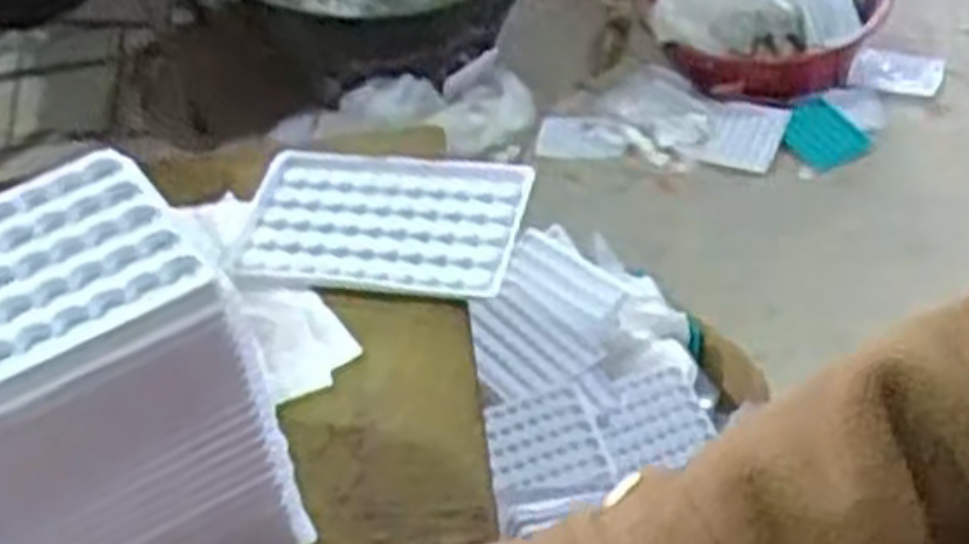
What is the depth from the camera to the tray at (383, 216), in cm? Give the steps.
Opposite edges: (248, 212), (518, 235)
Real size across the line of sight ≈ 12.6 cm
Size in the image = sqrt((518 - 248)^2 + (235 - 212)^2) = 271 px
Focal length ≈ 1310 px
Depth = focal length * real size / size in the image = 1310 * 12.6 / 271 = 60.9 cm
